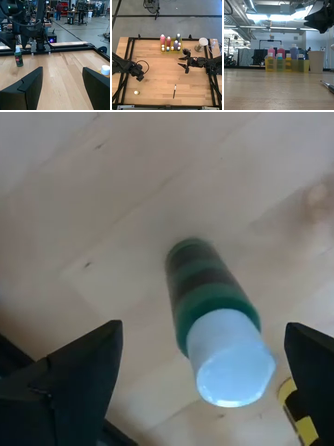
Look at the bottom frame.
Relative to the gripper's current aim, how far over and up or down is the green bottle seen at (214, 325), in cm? 0.3 cm to the right, 0.6 cm up
